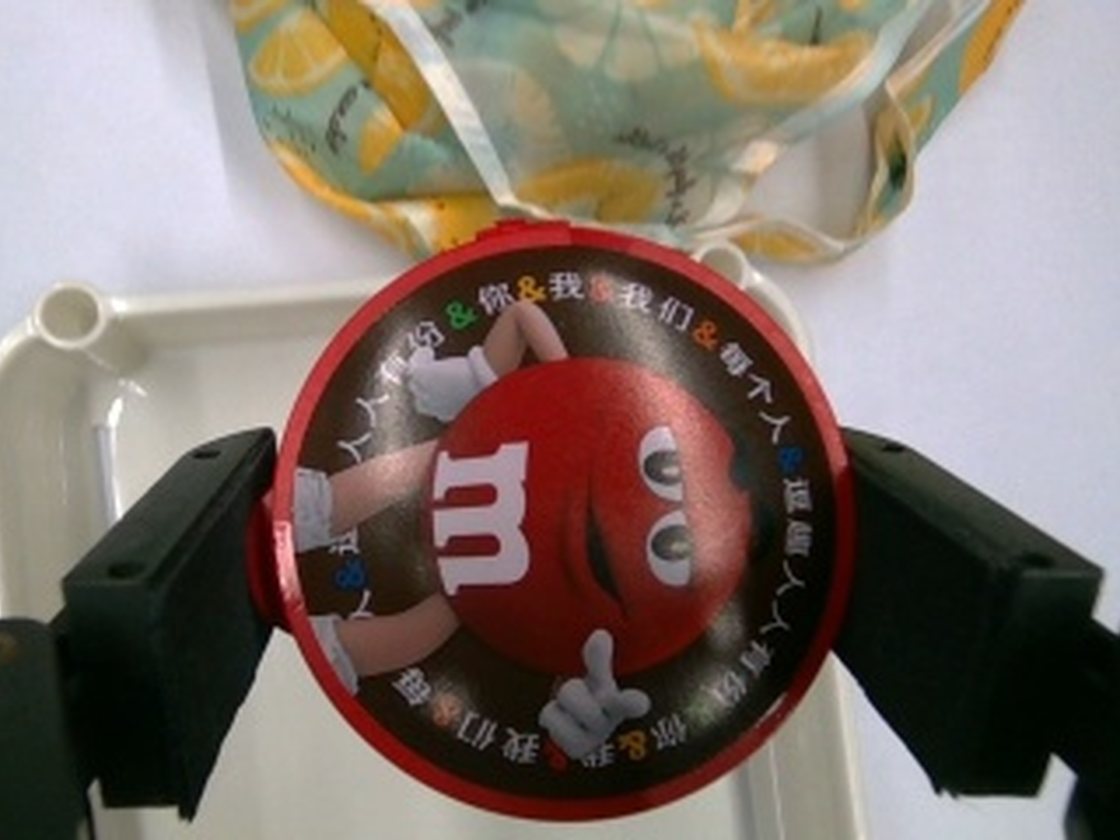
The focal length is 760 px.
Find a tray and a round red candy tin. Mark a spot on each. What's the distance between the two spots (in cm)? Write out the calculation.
Tray: pixel (85, 421), depth ≈ 20.8 cm
Round red candy tin: pixel (558, 526), depth ≈ 8.1 cm
Gap across the image ≈ 11.6 cm
Depth gap = 20.8 - 8.1 = 12.7 cm
Straight-line distance = √(gap across the image² + depth gap²) = √(11.6² + 12.7²) = 17.2 cm
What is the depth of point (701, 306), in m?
0.082
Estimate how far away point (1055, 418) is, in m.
0.264
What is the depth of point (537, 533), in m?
0.081
